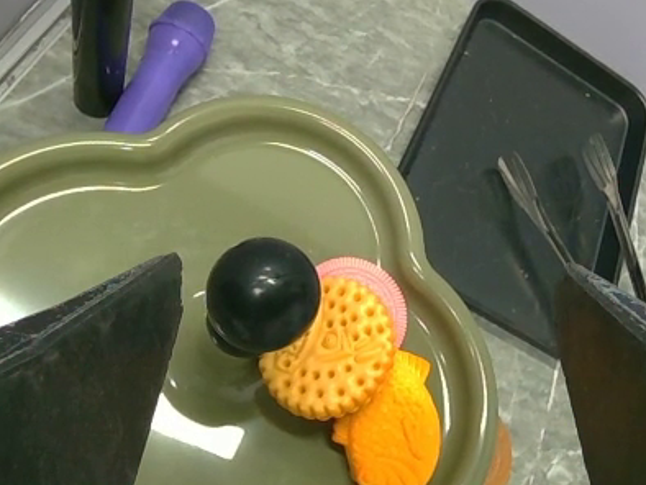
> Is point (28, 199) out past 140 millimeters from the camera? Write 1 for yes and 0 for no.
1
> point (68, 346) or point (576, 443) nearer to camera
Point (68, 346)
> How far does point (576, 443) sit from point (76, 185)?
483 millimeters
> what depth is point (77, 151) at
227 millimeters
> Which of point (591, 118) and point (115, 256) is at the greater distance from the camera?
Point (591, 118)
> What's the camera's distance to point (76, 185)?
232 millimeters
> If you stretched a string from point (591, 118) straight to point (28, 199), how long would it be?
612 millimeters
> I'd like to know the distance between point (115, 256) and point (77, 151).
38 millimeters
